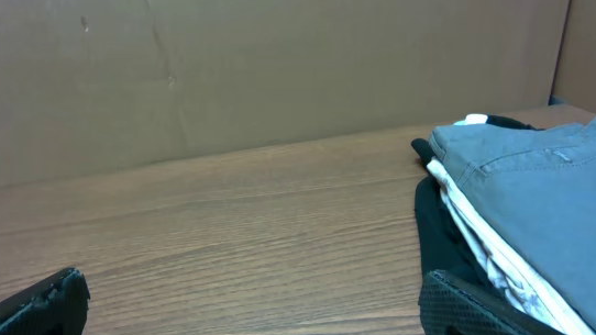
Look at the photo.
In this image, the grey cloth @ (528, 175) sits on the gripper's right.
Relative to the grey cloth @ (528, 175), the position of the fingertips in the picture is lower.
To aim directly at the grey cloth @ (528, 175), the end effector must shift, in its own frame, down.
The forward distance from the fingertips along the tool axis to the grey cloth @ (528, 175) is 0.21 metres.
